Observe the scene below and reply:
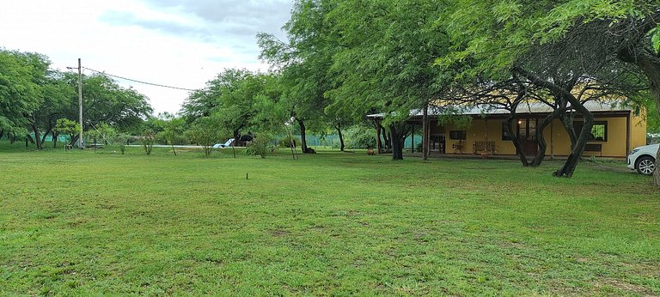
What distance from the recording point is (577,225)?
16.7ft

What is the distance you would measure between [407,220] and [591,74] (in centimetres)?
707

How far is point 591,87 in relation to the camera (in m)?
12.4

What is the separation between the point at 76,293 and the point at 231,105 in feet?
88.1

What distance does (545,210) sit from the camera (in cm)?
608

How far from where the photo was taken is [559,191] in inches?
320

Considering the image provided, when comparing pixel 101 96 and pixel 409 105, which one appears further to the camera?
pixel 101 96

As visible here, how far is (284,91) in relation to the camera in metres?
20.1

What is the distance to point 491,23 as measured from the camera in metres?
6.86

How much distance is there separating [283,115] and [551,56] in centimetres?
1430

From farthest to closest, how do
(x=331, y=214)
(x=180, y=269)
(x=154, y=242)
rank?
1. (x=331, y=214)
2. (x=154, y=242)
3. (x=180, y=269)

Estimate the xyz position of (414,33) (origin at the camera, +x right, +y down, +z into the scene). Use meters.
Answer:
(2.02, -2.74, 9.87)

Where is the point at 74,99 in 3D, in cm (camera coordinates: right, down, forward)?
(-1960, -379, 3167)

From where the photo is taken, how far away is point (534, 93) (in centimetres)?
1241

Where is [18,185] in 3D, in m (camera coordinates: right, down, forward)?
(-6.50, 0.78, 8.62)

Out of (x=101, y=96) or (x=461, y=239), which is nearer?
(x=461, y=239)

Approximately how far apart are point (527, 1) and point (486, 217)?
3.56 meters

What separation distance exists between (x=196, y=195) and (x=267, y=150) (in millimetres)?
14892

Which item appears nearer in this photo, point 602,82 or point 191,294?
point 191,294

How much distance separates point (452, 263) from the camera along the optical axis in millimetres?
3535

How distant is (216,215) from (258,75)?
23.4 metres

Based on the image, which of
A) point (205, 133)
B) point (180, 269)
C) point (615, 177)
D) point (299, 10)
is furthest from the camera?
point (205, 133)

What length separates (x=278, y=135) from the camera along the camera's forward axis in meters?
24.6
